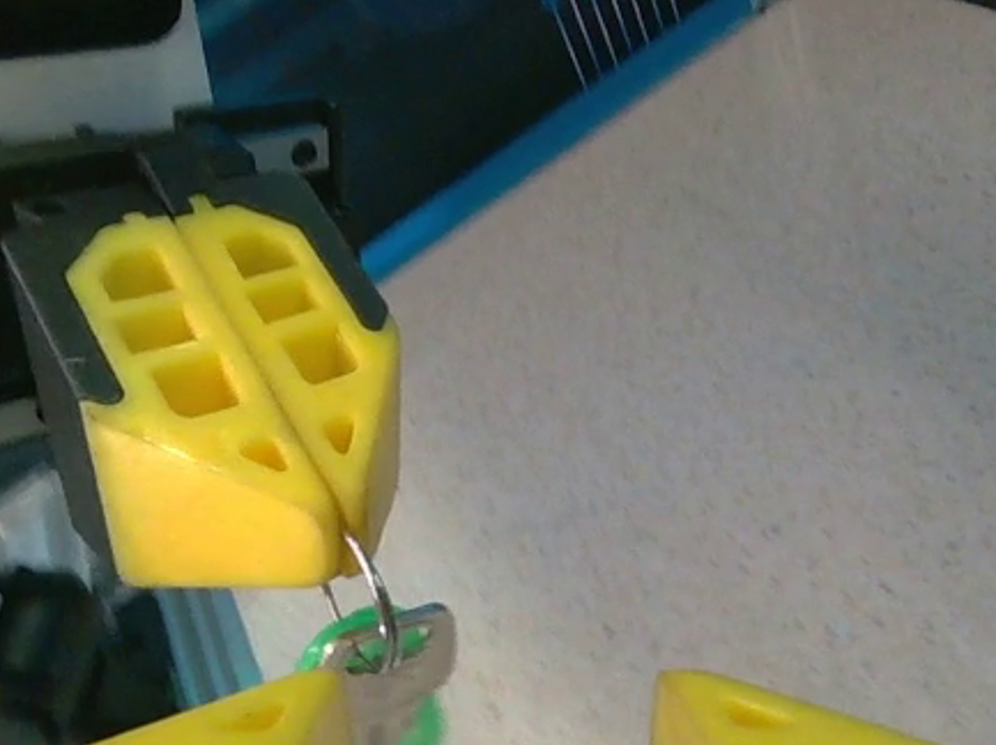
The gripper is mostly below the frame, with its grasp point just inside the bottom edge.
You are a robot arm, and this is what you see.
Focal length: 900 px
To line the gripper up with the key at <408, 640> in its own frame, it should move 1.4 cm to the left and 2.6 cm down.
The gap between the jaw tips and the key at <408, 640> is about 5.0 cm.
